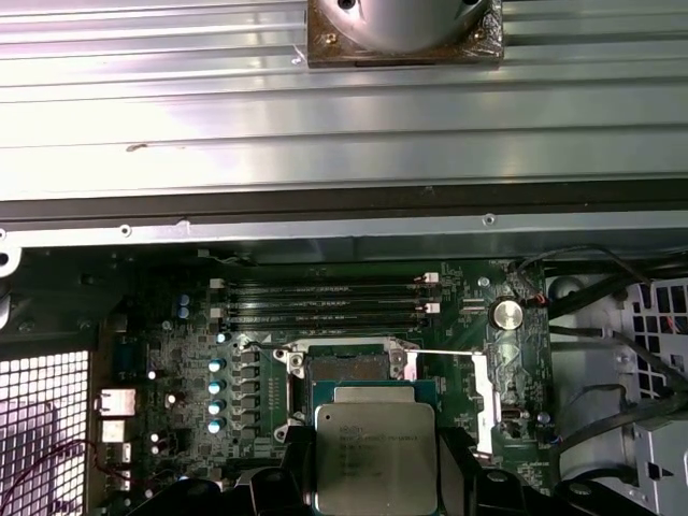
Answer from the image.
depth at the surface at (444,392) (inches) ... 11.6
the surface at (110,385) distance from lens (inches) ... 11.3
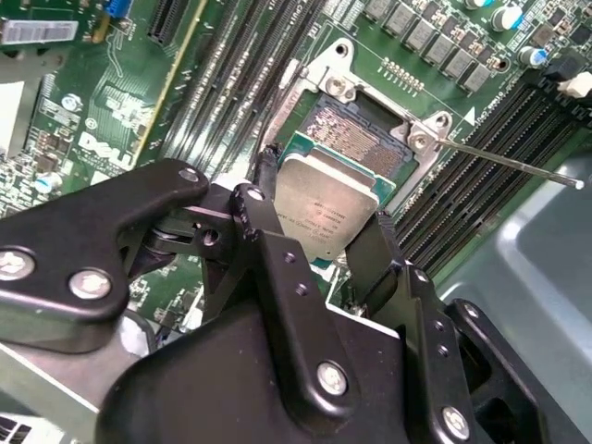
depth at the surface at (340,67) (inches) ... 6.1
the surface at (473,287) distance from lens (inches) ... 7.5
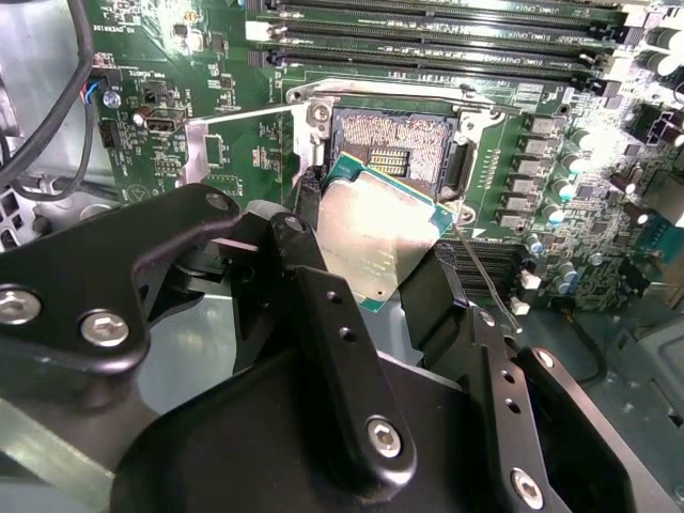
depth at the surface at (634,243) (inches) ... 9.4
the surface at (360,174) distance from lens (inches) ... 5.4
